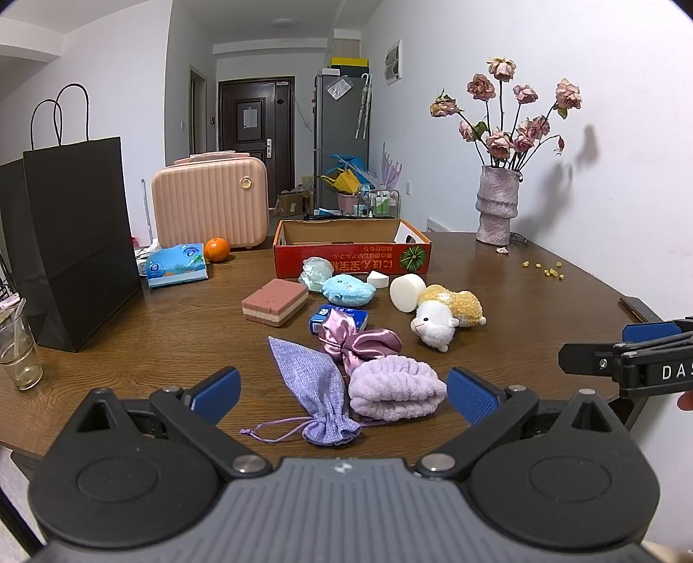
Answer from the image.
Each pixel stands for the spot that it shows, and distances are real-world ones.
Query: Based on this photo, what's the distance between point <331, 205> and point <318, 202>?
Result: Estimated: 0.16 m.
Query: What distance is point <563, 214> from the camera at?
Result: Roughly 0.84 m from the viewpoint.
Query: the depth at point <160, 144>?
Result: Depth: 2.38 m.
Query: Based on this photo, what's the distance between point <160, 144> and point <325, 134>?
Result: About 1.65 m apart.
